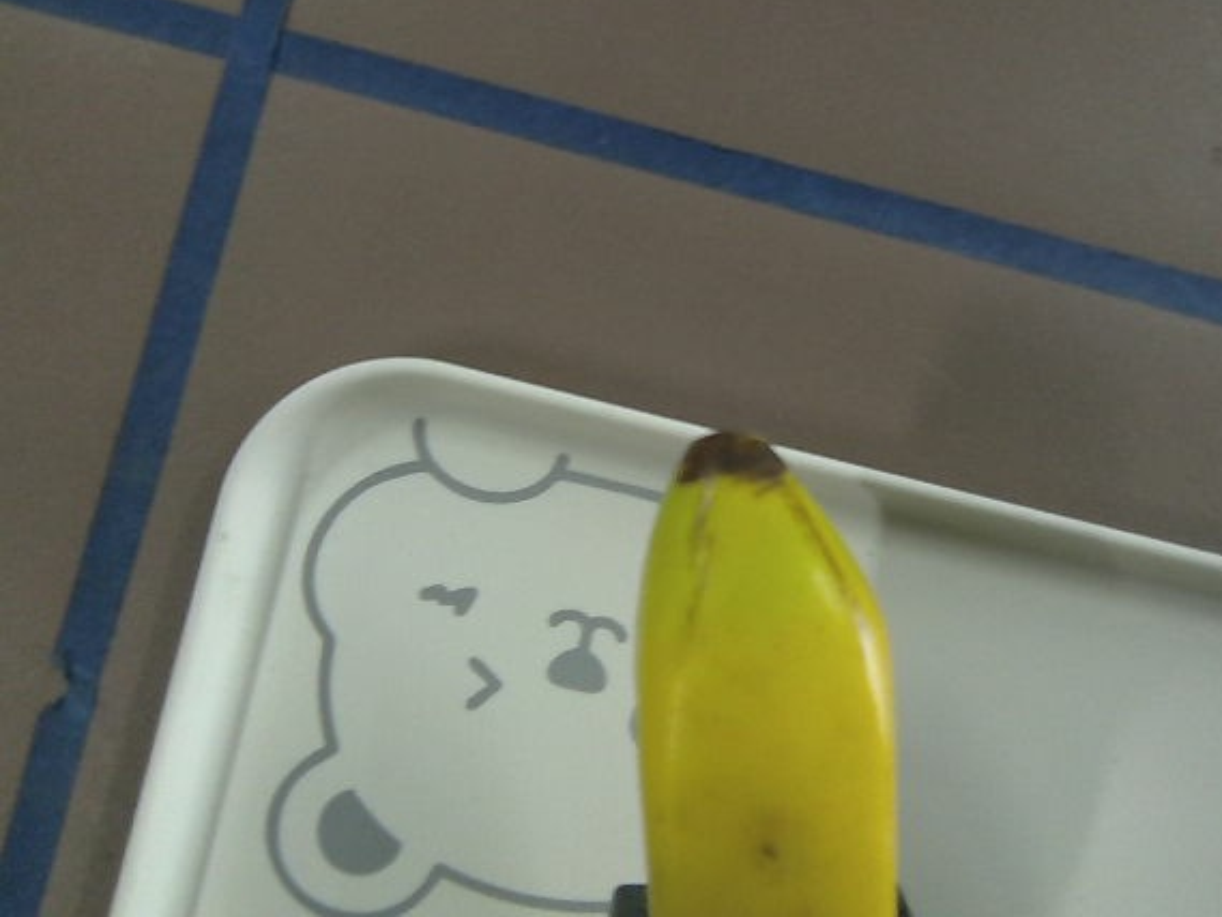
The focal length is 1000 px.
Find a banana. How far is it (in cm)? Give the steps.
Location: (761, 664)
Edges: (639, 680), (890, 672)
Size in the image = √((890 - 639)² + (680 - 672)²) = 251 px
True size ≈ 3.2 cm
Depth = focal length × true size / size in the image = 1000 × 3.2 / 251 = 12.7 cm
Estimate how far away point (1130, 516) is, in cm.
20.9
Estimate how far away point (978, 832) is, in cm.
20.0
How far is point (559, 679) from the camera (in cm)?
19.6
